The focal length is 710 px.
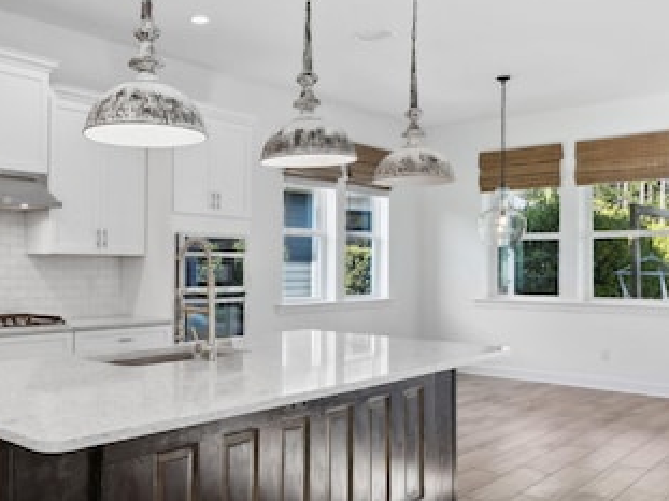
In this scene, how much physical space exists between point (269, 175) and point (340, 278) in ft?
4.86

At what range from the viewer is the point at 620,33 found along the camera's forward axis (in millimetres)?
5672

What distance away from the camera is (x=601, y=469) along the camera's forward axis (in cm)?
481

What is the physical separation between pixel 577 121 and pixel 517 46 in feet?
7.97

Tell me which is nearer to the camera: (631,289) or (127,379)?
(127,379)

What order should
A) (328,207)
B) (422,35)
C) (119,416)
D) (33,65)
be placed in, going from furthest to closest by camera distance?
(328,207), (422,35), (33,65), (119,416)

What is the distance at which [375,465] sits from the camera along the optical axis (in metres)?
3.06

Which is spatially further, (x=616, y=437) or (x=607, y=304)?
(x=607, y=304)

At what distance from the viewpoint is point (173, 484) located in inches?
82.8

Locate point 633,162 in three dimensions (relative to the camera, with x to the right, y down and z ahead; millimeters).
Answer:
(2875, -847, 7664)

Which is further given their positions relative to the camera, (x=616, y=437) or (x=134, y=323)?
(x=616, y=437)

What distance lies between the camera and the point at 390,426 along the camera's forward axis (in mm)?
3157

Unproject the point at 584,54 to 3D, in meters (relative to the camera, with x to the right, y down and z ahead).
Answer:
(1.94, -1.55, 6.19)

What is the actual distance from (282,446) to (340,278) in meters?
5.12

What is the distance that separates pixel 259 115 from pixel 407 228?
281cm

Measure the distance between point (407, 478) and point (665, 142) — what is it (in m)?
5.47

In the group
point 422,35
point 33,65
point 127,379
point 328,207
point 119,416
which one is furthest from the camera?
point 328,207

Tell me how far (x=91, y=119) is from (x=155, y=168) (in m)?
2.84

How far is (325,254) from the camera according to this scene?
7.60 metres

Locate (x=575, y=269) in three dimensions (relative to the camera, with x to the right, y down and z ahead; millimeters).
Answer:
(2496, 224, 8093)

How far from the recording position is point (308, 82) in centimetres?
298

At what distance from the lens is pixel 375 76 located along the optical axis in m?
6.62

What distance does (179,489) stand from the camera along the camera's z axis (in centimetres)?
212
